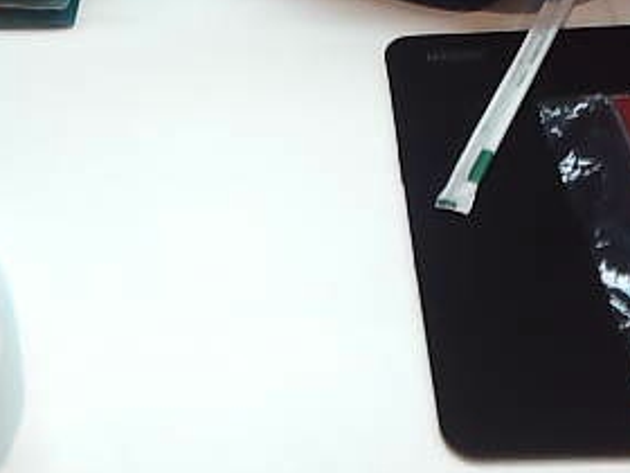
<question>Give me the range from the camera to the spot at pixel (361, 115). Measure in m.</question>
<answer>Roughly 0.601 m from the viewpoint.</answer>
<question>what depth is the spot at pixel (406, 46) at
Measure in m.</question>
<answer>About 0.636 m from the camera.</answer>
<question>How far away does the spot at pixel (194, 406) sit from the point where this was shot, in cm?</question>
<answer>About 47.8 cm from the camera.</answer>
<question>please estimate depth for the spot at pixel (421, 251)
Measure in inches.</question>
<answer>Looks like 21.0 in.</answer>
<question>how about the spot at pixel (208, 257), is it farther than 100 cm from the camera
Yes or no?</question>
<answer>no</answer>
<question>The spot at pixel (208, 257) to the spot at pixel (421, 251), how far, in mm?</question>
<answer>110 mm</answer>
